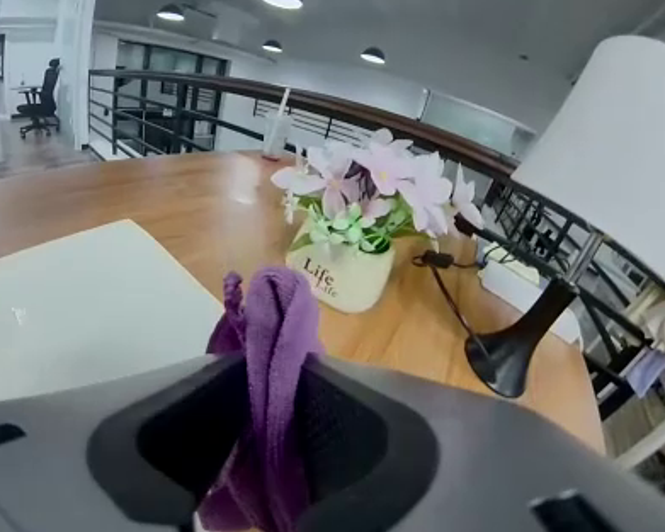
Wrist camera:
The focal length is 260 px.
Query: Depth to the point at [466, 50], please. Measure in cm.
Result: 343.5 cm
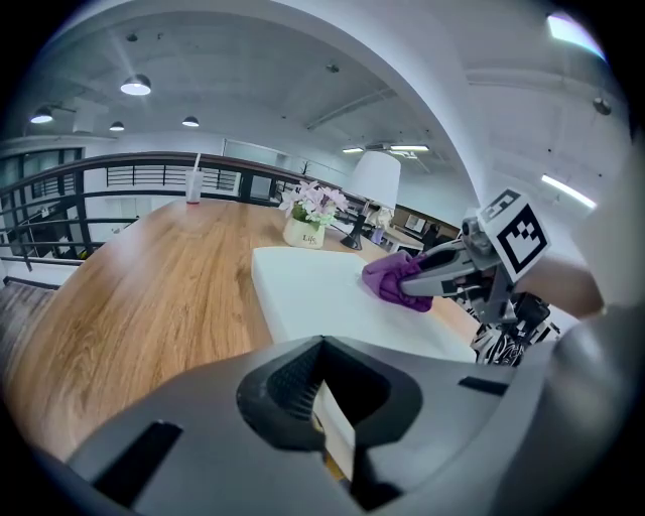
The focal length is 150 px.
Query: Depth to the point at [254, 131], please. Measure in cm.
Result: 381.9 cm
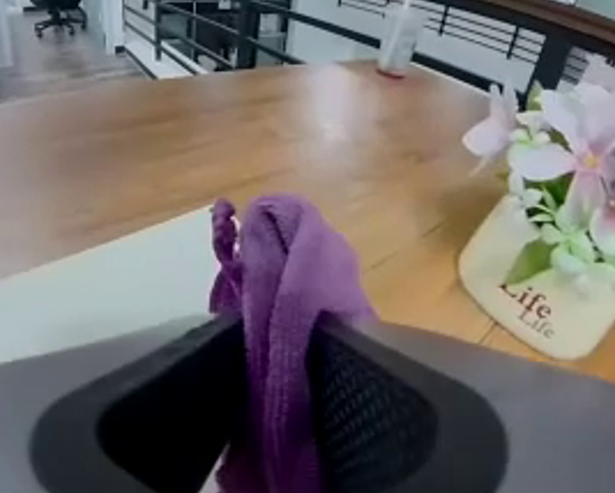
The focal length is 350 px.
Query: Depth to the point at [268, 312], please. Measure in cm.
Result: 10.2 cm
